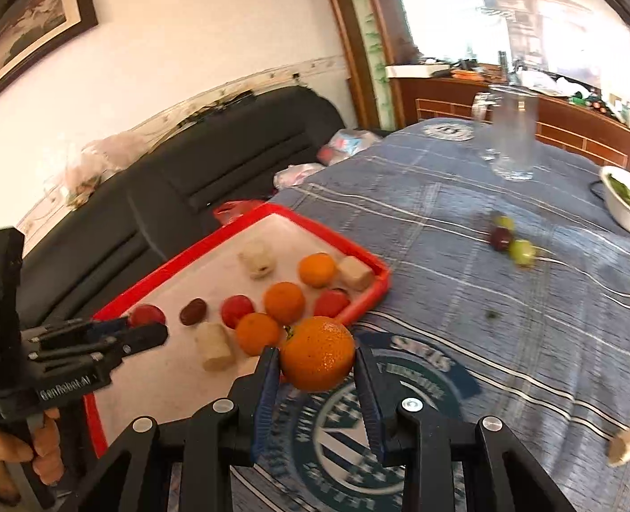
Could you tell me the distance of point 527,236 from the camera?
24.1 cm

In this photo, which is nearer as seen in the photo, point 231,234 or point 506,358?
point 506,358

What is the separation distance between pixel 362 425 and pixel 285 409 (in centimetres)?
5.7

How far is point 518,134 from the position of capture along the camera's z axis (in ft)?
0.973

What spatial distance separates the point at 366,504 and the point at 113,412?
237 millimetres

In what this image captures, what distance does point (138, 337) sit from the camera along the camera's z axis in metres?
0.151

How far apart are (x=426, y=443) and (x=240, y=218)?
316 mm

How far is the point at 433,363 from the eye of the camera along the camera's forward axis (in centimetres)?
17.6

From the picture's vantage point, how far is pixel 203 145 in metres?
0.919

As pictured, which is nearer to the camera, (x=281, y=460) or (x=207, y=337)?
(x=281, y=460)

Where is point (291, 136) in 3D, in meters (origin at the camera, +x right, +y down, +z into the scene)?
(-0.100, -0.522, 1.117)

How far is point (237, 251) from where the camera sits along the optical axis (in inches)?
12.67

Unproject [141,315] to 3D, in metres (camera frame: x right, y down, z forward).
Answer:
(-0.132, 0.042, 0.175)

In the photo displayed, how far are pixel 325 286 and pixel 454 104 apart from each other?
111.6 centimetres

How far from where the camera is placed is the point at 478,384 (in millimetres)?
153

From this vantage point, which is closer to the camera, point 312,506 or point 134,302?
point 312,506

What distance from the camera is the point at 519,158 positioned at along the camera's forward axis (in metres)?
0.318
